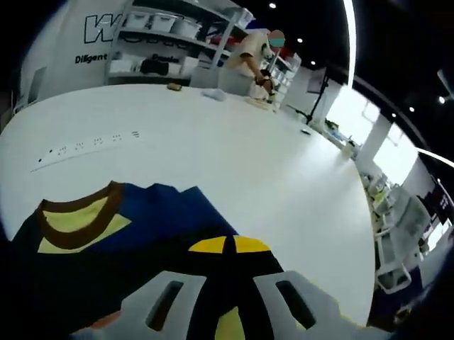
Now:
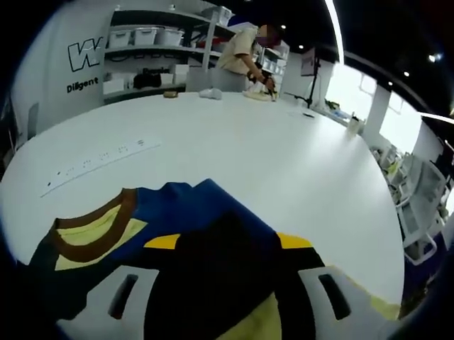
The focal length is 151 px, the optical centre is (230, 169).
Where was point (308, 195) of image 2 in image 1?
[290, 217]
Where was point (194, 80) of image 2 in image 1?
[200, 75]
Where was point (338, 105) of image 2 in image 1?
[337, 126]
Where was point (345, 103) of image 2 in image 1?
[344, 126]
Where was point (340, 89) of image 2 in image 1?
[343, 111]
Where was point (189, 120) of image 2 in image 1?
[187, 118]
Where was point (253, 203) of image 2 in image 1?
[235, 217]
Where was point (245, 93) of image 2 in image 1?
[248, 98]
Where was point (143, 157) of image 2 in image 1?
[135, 150]
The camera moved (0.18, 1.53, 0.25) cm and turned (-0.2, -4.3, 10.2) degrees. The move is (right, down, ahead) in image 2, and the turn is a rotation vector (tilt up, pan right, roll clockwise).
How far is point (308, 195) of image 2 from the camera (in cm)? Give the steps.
Same point in image 1: (290, 217)
Lens distortion: too large to triangulate
Depth ≈ 21.6 cm
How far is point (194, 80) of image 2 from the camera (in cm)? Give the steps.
Same point in image 1: (200, 75)
Lens distortion: too large to triangulate
Depth ≈ 178.6 cm
